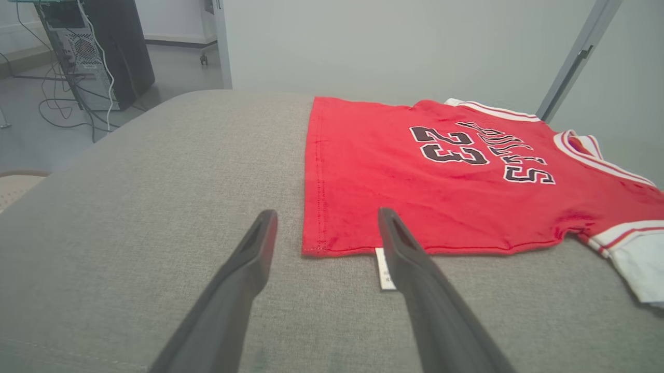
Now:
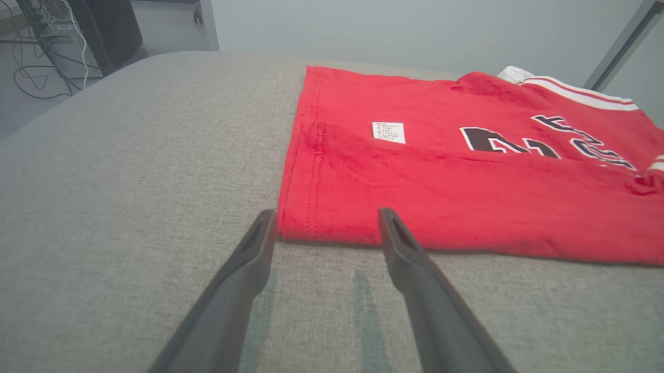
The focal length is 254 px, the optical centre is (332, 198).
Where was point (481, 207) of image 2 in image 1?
[420, 177]
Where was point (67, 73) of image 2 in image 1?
[91, 106]
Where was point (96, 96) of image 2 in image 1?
[163, 118]
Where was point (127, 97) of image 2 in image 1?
[186, 119]
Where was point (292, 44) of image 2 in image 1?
[293, 83]
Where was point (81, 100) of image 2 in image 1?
[152, 120]
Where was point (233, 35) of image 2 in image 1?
[245, 76]
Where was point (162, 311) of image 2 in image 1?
[238, 224]
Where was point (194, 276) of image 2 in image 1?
[254, 209]
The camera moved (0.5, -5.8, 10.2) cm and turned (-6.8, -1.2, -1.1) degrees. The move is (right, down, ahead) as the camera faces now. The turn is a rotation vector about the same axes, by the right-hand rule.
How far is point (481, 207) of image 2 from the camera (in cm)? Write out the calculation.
Match in image 1: (420, 177)
Lens distortion: small
Corrected for the turn = (420, 177) rotated by (6.8, 1.2, 1.1) degrees = (428, 148)
Shift in y = 148 - 207 = -59 px
Pixels from centre = 148 - 198 = -50 px
Depth = (focal length * move down - pixels from centre * move ahead) / shift = (254 * (-5.8) - (-50) * 10.2) / (-59) = (-1473.2 - (-510)) / (-59) = -963.2 / (-59) = 16.3 cm
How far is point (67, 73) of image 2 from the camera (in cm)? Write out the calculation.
Match in image 1: (91, 106)
Lens distortion: too large to triangulate
Depth by eye: about 95.2 cm
